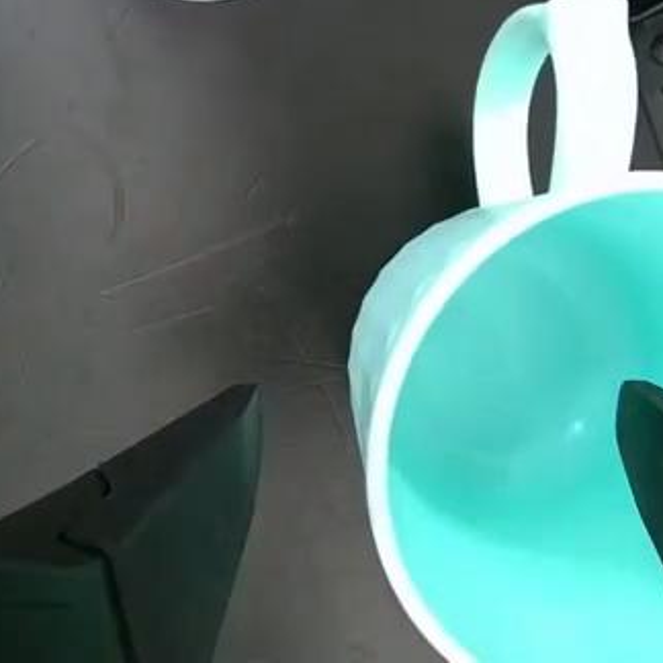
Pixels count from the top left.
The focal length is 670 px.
Along the line the hand is pointing, how far ahead of the fingertips does the handle lie? In millimeters, please.
About 22 mm.
How much do the fingers need to go left or right to get in line with the handle? In millimeters, please.
Right by 21 mm.
